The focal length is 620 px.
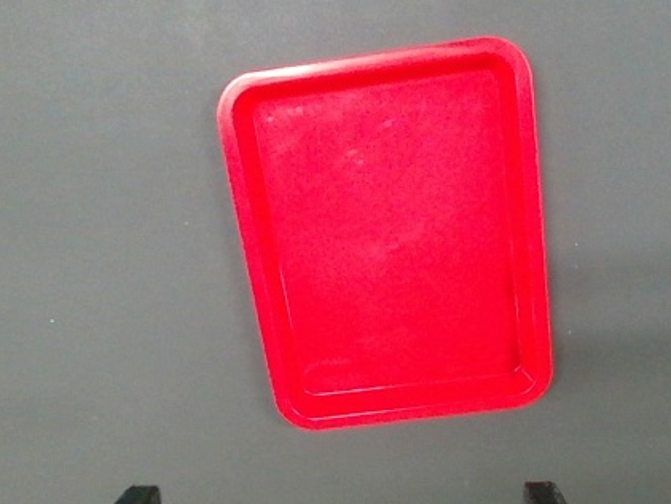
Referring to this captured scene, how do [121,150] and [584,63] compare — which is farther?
[121,150]

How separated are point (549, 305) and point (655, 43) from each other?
246mm

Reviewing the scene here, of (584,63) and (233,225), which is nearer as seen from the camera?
(584,63)

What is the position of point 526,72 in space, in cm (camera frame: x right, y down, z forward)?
(15.8, -14.8, 50.7)

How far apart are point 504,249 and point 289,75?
9.67 inches

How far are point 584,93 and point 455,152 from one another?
0.400 feet

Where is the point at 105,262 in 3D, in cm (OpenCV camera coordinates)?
(-21.7, 1.1, 60.6)

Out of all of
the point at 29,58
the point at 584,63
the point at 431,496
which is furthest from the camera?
the point at 431,496

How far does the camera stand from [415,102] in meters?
0.55

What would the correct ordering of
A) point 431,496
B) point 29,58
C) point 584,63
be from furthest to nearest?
point 431,496, point 29,58, point 584,63

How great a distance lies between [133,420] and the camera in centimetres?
64.3

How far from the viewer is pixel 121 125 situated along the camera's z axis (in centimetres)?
57.6

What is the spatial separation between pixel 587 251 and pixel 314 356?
0.916ft

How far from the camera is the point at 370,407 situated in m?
0.60

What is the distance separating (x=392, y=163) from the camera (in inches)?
22.00

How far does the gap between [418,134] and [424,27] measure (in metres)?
0.09

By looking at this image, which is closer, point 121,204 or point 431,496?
point 121,204

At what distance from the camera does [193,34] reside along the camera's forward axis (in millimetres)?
552

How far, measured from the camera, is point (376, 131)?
1.818ft

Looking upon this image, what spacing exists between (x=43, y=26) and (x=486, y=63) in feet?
1.25

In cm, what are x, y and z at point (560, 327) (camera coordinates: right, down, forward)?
(21.7, 7.3, 57.7)

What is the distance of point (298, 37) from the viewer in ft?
1.78

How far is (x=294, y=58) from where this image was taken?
0.55 metres
